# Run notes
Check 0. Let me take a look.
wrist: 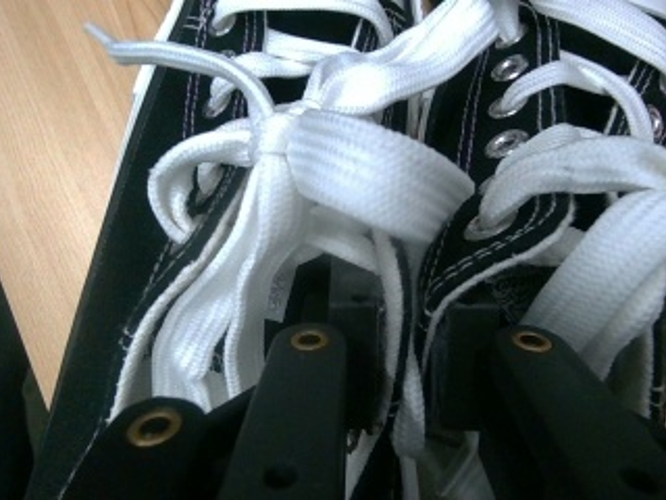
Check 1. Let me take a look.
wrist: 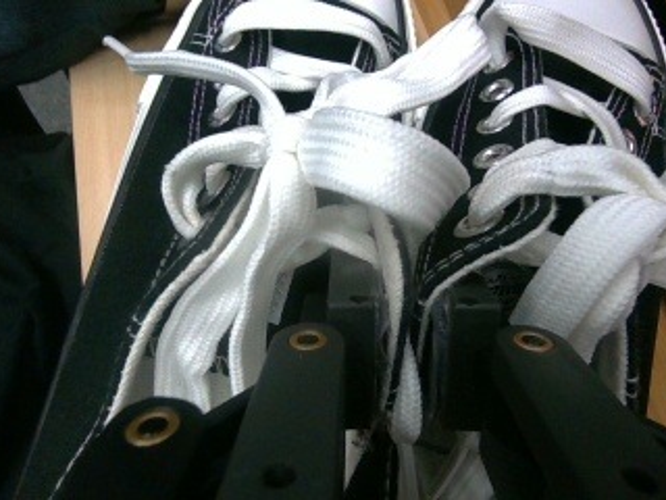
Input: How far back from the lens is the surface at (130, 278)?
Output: Its depth is about 10.6 centimeters.
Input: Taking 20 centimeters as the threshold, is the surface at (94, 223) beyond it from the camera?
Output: Yes
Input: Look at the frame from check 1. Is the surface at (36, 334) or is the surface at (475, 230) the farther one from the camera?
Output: That would be the surface at (36, 334).
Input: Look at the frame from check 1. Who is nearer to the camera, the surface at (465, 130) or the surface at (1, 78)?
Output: It's the surface at (465, 130).
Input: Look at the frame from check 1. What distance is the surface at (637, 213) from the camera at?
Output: The camera is 7.6 centimeters from the surface at (637, 213).
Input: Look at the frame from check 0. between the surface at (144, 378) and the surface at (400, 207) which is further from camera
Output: The surface at (144, 378) lies farther out.
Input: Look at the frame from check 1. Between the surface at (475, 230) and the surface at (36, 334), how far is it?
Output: Just about 35.7 centimeters.
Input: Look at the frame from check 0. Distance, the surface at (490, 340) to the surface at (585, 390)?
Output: 1.7 centimeters
